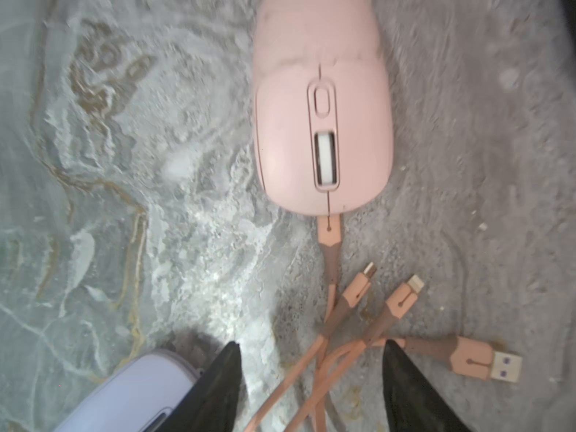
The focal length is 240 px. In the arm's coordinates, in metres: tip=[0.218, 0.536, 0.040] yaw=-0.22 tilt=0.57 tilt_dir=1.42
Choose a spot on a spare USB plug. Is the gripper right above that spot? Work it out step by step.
Spare USB plug: pixel (503, 365)
Spot straight below the gripper: (317, 334)
Offset right in the image ≈ 0.081 m
Offset up in the image ≈ -0.009 m
Image right, in the arm's axes = (cos(yaw), sin(yaw)) = (cos(-0.22), sin(-0.22)) = (0.976, -0.218)
Image up, in the arm's axes = (-sin(yaw), cos(yaw)) = (0.218, 0.976)
Move = offset right × image right + offset up × image up = 0.081 × (0.976, -0.218) + (-0.009) × (0.218, 0.976) = (0.077, -0.026) m
Target = tip + move = (0.218, 0.536) + (0.077, -0.026) = (0.295, 0.510) m
Length of the move = √(0.077² + (-0.026)²) = 0.081 m
Lined up (within 0.02 m)? 0.081 ≥ 0.02, so no
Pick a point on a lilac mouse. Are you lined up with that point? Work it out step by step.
Lilac mouse: pixel (129, 394)
Spot straight below the gripper: (317, 334)
Offset right in the image ≈ -0.073 m
Offset up in the image ≈ -0.015 m
Image right, in the arm's axes = (cos(yaw), sin(yaw)) = (cos(-0.22), sin(-0.22)) = (0.976, -0.218)
Image up, in the arm's axes = (-sin(yaw), cos(yaw)) = (0.218, 0.976)
Move = offset right × image right + offset up × image up = -0.073 × (0.976, -0.218) + (-0.015) × (0.218, 0.976) = (-0.075, 0.001) m
Target = tip + move = (0.218, 0.536) + (-0.075, 0.001) = (0.143, 0.537) m
Length of the move = √((-0.075)² + 0.001²) = 0.075 m
Lined up (within 0.02 m)? 0.075 ≥ 0.02, so no
